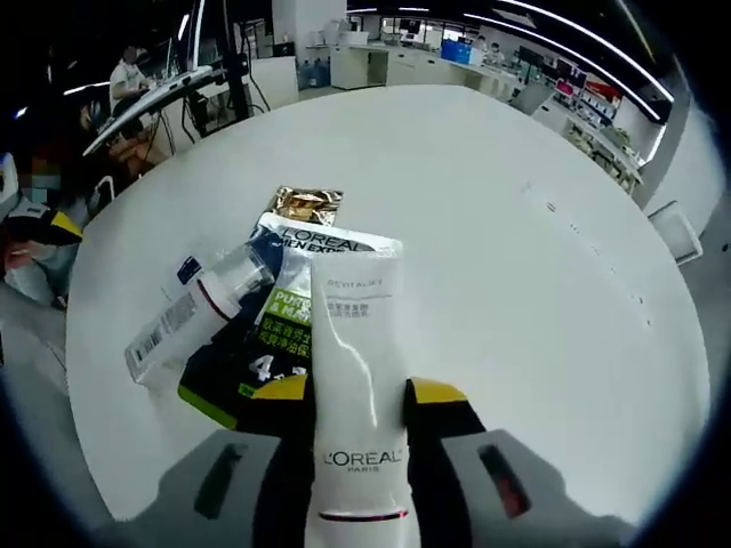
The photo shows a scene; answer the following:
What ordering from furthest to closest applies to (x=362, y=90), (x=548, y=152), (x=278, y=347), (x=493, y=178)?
1. (x=362, y=90)
2. (x=548, y=152)
3. (x=493, y=178)
4. (x=278, y=347)

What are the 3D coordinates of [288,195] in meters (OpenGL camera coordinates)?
(-0.069, 0.073, -0.208)

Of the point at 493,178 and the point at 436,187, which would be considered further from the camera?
the point at 493,178

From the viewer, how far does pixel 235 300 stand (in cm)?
12.8

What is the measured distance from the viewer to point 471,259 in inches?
6.85

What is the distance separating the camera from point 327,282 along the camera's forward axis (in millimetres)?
135

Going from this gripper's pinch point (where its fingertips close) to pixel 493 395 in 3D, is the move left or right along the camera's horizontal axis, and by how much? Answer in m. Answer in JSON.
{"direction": "right", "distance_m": 0.069}

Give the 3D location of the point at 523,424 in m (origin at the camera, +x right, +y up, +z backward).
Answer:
(0.103, -0.096, -0.105)

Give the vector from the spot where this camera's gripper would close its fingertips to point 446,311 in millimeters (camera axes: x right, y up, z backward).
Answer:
(43, 31, -22)

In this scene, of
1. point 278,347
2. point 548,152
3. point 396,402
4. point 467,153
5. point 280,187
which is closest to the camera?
point 396,402

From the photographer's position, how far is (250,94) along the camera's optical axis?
1268mm

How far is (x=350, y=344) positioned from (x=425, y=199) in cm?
15.8

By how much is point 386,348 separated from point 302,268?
83mm

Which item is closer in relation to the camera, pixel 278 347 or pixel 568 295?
pixel 278 347

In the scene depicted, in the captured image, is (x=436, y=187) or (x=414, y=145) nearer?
(x=436, y=187)

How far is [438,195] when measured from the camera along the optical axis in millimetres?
216

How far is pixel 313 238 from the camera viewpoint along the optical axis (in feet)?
0.58

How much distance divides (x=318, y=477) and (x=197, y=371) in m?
0.10

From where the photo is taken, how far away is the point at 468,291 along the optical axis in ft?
0.52

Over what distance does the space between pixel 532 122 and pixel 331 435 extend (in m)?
0.84

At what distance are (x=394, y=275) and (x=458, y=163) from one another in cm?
20.4

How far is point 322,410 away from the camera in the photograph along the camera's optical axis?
9.5 centimetres

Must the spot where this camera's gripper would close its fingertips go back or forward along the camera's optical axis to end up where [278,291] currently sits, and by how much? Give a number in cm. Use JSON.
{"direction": "forward", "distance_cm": 2.3}

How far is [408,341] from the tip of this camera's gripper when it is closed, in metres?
0.02

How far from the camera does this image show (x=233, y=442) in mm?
52

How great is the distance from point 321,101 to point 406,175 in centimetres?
32.2

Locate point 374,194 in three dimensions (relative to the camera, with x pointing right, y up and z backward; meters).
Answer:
(0.011, 0.073, -0.213)
